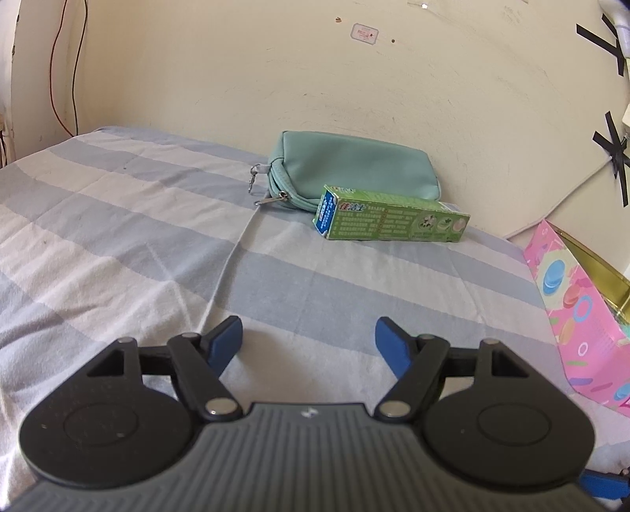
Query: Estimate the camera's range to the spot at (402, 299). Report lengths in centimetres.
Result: around 21.6 centimetres
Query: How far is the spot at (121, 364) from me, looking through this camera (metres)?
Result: around 0.077 metres
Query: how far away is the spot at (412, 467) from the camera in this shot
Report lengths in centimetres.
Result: around 4.2 centimetres
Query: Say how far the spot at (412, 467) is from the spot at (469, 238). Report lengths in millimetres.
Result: around 385 millimetres
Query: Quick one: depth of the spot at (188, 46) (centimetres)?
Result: around 33.9 centimetres
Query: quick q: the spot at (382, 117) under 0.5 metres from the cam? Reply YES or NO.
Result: YES
